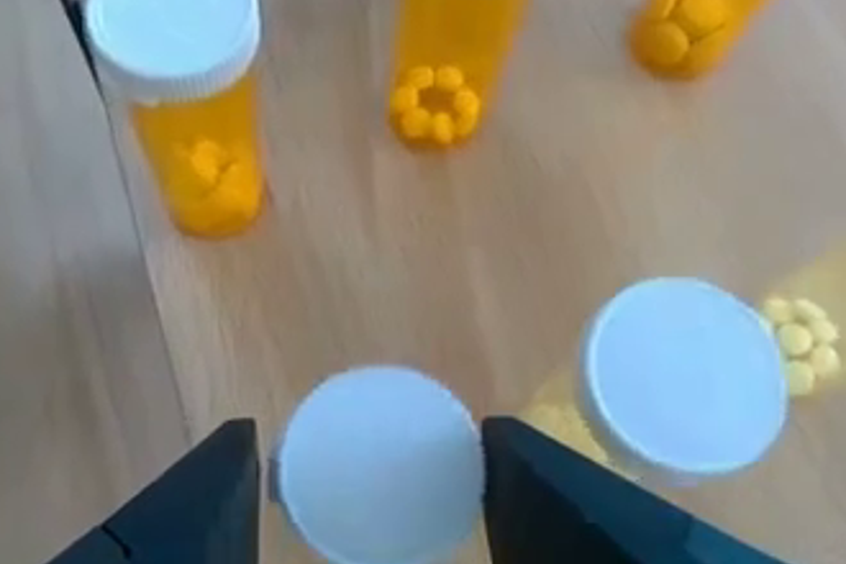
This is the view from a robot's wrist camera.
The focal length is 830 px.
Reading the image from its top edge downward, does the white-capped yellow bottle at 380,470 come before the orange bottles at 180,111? No.
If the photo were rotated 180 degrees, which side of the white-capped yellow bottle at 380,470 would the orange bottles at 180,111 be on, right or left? Right.
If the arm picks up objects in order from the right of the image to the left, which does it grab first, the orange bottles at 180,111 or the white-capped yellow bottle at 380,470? The white-capped yellow bottle.
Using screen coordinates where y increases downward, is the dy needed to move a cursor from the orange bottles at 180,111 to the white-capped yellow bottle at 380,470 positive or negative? Positive.
